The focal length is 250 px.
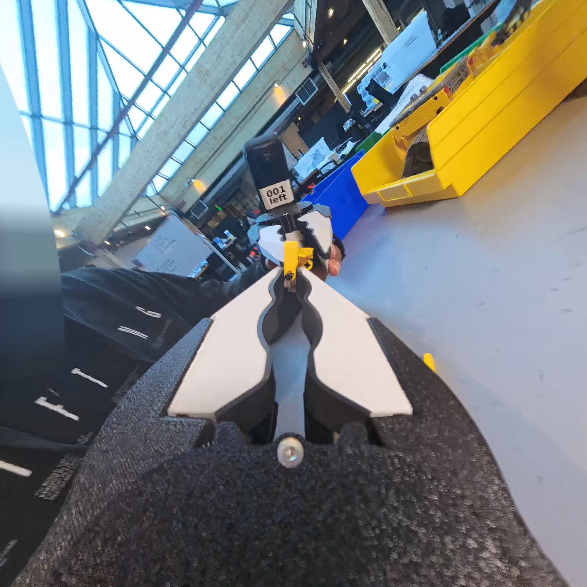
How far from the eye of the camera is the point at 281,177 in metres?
0.30

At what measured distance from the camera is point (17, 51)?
3.46 meters

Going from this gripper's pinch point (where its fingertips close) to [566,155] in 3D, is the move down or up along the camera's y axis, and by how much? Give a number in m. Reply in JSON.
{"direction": "up", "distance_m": 0.122}

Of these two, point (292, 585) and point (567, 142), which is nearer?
point (292, 585)

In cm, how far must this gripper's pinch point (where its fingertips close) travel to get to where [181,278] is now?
37.0

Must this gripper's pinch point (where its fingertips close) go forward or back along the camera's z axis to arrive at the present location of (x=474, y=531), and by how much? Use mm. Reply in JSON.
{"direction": "back", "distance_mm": 111}

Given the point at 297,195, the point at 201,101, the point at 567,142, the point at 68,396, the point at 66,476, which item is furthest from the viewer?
the point at 201,101

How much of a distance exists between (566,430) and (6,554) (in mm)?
317

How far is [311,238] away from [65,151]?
6.71 m

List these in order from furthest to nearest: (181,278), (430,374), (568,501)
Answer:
1. (181,278)
2. (568,501)
3. (430,374)

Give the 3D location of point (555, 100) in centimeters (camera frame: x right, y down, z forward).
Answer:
(33.3, -24.5, 31.3)

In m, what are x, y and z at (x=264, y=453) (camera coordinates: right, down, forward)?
(-0.006, 0.033, 0.051)

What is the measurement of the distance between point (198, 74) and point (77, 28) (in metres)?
1.93

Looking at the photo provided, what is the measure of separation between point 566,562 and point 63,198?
6.86m

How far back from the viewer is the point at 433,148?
291 mm

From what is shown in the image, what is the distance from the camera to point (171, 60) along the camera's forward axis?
4.80 metres

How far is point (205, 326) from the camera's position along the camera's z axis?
9.1cm

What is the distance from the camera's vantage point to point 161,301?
395 millimetres

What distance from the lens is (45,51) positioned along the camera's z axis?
12.253 feet

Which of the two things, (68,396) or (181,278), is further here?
(181,278)

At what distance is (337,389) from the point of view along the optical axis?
0.07 meters

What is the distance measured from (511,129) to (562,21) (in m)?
0.11

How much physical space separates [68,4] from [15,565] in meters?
6.55

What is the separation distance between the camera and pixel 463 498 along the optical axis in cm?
4.5

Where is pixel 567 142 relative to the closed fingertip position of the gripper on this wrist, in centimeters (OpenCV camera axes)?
(28.2, -14.1, 10.1)

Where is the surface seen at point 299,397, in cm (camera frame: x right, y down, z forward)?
(0.6, 11.1, 26.2)

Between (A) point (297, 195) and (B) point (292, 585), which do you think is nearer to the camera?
(B) point (292, 585)
